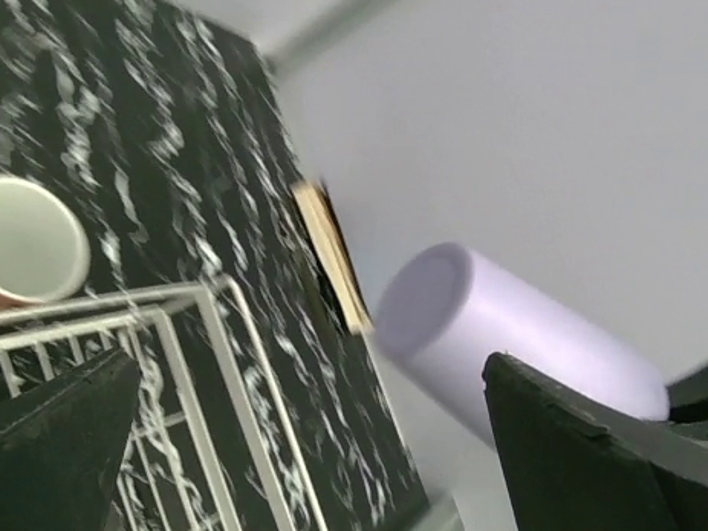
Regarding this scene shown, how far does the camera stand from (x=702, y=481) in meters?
0.072

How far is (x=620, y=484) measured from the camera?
8.5 centimetres

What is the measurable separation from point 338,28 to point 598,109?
0.403 meters

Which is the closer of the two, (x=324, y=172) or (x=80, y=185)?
(x=80, y=185)

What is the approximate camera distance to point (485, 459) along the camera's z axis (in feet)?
2.810

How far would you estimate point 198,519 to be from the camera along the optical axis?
0.490m

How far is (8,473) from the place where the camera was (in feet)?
0.273

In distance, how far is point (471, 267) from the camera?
0.868ft

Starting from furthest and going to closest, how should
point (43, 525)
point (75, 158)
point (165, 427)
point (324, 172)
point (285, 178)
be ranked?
point (324, 172)
point (285, 178)
point (75, 158)
point (165, 427)
point (43, 525)

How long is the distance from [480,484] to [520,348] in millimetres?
673

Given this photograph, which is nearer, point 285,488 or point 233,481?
point 233,481

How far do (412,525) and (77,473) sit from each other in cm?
73.0

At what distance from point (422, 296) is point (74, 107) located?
438 mm

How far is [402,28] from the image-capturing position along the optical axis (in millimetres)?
891

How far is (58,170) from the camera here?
1.681 ft

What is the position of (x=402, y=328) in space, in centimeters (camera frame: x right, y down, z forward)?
(2.2, 2.9, 27.3)

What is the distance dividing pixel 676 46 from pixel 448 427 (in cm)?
57.2

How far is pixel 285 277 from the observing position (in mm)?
741

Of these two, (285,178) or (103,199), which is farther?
(285,178)

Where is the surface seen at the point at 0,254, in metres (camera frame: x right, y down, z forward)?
(-0.215, -0.007, 0.349)

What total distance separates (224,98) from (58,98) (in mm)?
268

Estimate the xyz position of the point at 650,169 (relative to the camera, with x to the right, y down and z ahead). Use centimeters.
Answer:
(36.2, -11.7, 75.1)

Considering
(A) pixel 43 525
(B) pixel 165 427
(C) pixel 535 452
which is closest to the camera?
(A) pixel 43 525
